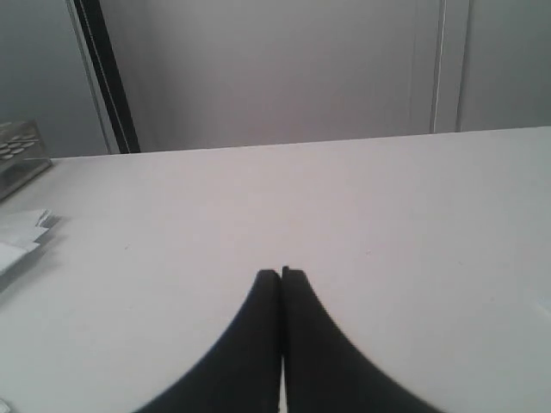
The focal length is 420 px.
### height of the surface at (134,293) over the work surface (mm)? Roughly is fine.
around 0 mm

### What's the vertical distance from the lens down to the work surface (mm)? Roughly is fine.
around 267 mm

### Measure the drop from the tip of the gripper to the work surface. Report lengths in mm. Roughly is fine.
around 186 mm

